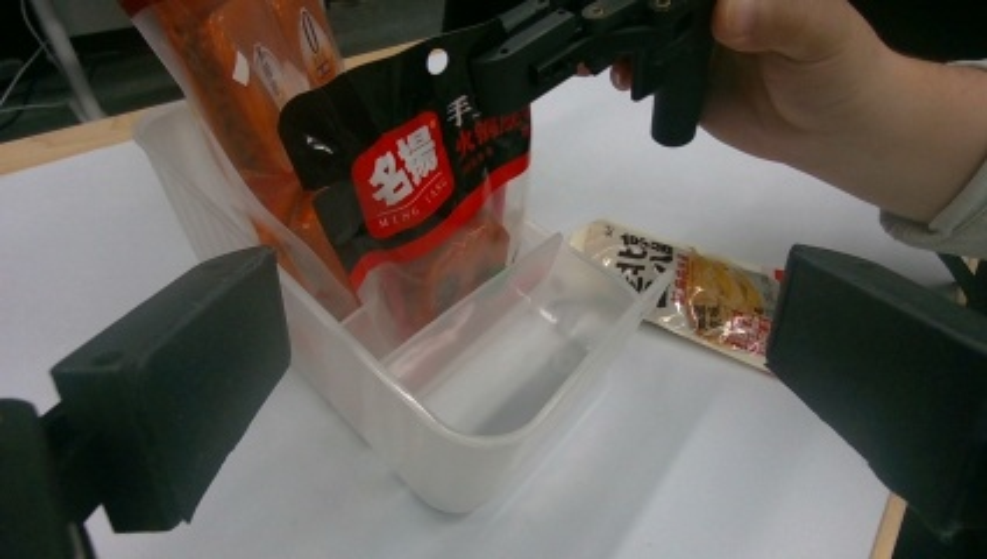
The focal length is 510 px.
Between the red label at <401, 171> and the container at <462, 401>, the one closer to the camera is the red label.
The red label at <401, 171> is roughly 3.5 centimetres across.
